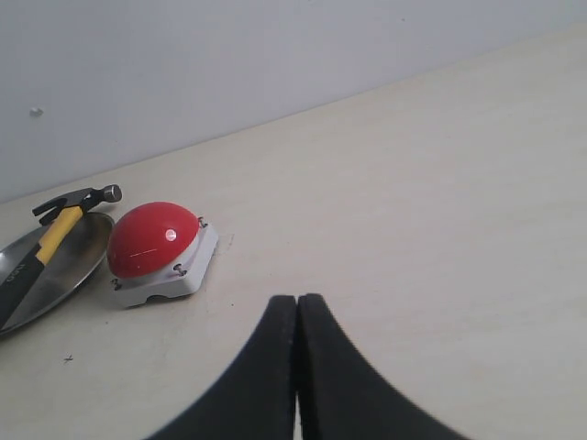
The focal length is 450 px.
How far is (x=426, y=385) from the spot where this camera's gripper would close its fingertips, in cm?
19.7

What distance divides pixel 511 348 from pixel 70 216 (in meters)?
0.488

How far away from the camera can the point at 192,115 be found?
2.318ft

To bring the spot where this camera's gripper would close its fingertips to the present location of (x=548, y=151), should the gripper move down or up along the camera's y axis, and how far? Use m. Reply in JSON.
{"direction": "up", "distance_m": 0.081}

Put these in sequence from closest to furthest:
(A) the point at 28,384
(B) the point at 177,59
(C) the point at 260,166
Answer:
(A) the point at 28,384, (C) the point at 260,166, (B) the point at 177,59

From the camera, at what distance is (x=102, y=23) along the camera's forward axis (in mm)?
625

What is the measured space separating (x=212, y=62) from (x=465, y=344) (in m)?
0.516

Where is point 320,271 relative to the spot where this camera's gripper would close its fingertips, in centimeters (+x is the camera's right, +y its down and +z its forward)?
(2.3, 2.7, 27.5)

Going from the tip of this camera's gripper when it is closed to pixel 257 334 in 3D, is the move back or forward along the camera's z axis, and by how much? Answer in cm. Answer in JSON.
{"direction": "back", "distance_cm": 2.7}

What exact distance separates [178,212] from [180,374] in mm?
157

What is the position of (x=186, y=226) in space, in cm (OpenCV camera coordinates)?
(-10.3, 2.4, 43.9)

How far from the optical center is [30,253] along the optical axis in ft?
1.587

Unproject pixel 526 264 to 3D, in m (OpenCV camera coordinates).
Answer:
(0.169, 0.045, 0.329)

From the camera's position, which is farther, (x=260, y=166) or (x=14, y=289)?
(x=260, y=166)

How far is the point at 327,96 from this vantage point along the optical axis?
68.1 centimetres

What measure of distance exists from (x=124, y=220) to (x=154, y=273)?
63 mm

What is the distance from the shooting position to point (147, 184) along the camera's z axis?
2.207ft

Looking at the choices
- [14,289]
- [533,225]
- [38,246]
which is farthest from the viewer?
[38,246]

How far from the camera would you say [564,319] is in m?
0.286

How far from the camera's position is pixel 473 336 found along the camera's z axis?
0.297m

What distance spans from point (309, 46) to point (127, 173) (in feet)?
1.156

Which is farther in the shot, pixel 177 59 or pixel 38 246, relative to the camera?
pixel 177 59

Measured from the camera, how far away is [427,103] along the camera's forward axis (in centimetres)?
58.0

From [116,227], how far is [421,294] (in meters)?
0.291

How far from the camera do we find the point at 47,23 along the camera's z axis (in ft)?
2.059

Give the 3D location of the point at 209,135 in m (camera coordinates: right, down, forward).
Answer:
(-0.133, -0.108, 0.727)

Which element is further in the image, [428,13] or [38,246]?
[428,13]
